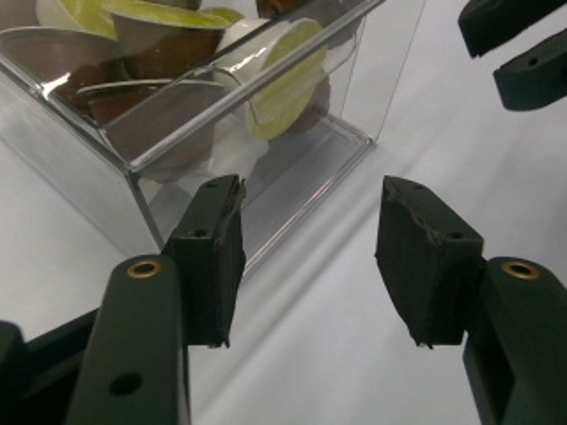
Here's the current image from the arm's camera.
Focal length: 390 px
Operator: How much distance separates the camera from pixel (x=142, y=307)? Report lengths in millimeters.
Robot: around 67 millimeters
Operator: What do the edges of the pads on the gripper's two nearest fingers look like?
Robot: The pads' edges look rough and ragged.
Operator: Which is nearer to us in this shot, the box seen at (x=89, y=133) or pixel (x=507, y=275)?
Robot: pixel (x=507, y=275)
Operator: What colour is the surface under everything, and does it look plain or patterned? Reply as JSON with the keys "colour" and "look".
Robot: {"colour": "white", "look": "plain"}
Operator: camera to pixel (x=410, y=239) distance pls
Report lengths in millimeters.
Robot: around 88 millimeters
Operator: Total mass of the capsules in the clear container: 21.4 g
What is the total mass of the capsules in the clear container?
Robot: 21.4 g
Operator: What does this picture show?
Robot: A dark robotic gripper is open in front of a clear plastic container holding brown and white capsules with yellow-green tops.
